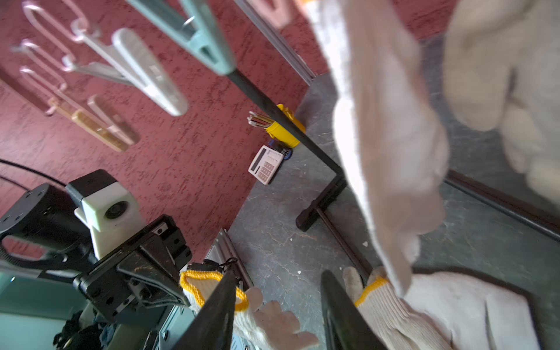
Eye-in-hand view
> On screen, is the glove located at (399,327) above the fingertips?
no
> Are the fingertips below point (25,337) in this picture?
no
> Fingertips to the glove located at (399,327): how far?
~23.0 centimetres
